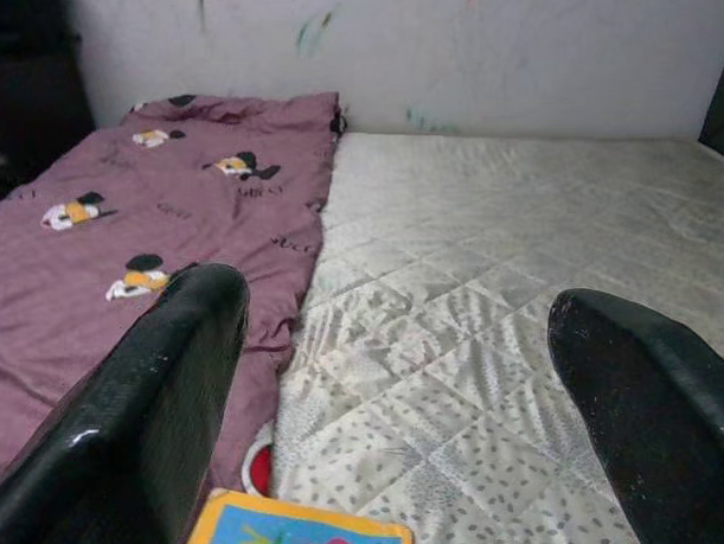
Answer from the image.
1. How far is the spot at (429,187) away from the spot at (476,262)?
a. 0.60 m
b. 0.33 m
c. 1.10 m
b. 0.33 m
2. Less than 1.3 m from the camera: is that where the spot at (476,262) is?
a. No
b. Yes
b. Yes
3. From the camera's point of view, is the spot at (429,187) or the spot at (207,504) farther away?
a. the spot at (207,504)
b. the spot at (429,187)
b. the spot at (429,187)
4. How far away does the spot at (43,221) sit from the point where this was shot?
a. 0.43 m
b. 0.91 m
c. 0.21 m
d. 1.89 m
b. 0.91 m
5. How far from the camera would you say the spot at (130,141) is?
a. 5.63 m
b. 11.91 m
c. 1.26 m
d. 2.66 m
c. 1.26 m
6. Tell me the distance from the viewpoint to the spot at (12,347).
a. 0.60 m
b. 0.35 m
a. 0.60 m
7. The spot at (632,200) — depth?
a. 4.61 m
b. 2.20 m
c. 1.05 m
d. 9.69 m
c. 1.05 m
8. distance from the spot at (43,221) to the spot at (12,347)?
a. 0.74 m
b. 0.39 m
b. 0.39 m
